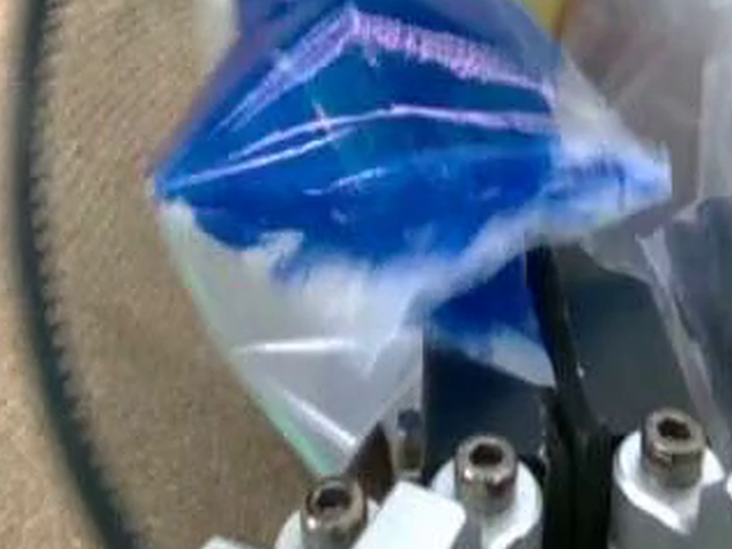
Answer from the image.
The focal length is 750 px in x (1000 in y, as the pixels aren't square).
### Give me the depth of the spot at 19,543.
~18.4 in

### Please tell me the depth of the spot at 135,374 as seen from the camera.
~20.5 in

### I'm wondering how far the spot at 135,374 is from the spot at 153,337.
~0.9 in

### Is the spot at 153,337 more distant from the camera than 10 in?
yes

